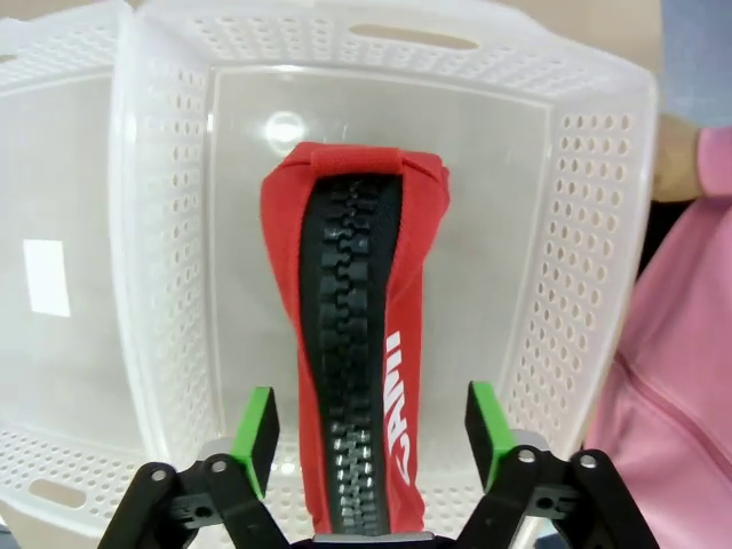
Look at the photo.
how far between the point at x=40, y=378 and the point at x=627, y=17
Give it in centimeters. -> Approx. 47.4cm
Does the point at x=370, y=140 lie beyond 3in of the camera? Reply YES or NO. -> YES
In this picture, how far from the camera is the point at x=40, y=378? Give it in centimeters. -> Approx. 23.3cm
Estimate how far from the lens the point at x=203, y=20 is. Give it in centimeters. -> Approx. 13.1cm
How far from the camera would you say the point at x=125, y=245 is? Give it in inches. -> Approx. 5.5in
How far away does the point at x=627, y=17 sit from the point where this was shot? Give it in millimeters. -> Approx. 188mm
